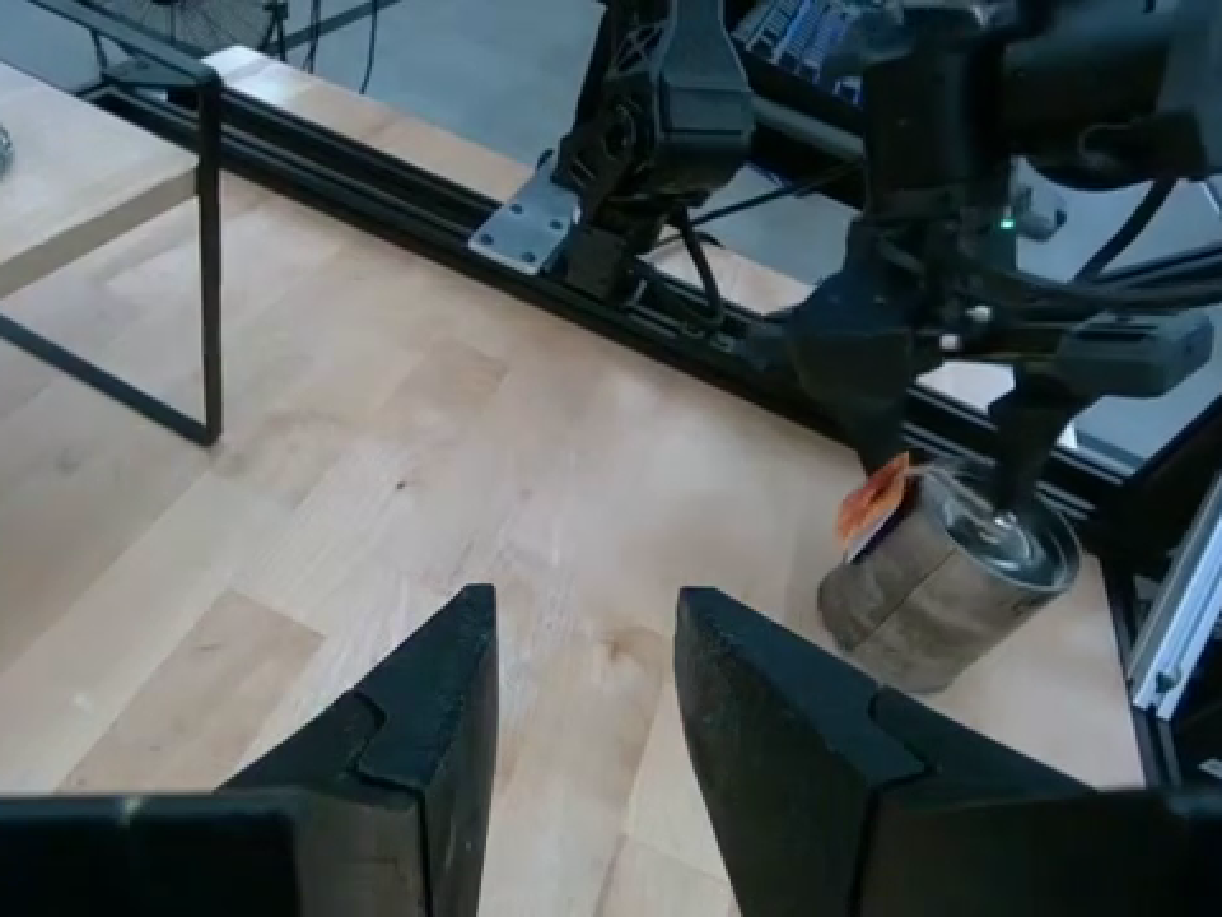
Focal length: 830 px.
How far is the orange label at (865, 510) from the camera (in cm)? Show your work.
True span ≈ 4.5 cm
Endpoints: (839, 537), (911, 464)
Span in pixels = √((911 - 839)² + (537 - 464)²) = 103 px
Distance from the camera = focal length × true span / span in pixels = 830 × 4.5 / 103 = 36.3 cm
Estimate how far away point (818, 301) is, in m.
0.351
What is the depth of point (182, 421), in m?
0.409
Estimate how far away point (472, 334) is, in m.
0.514
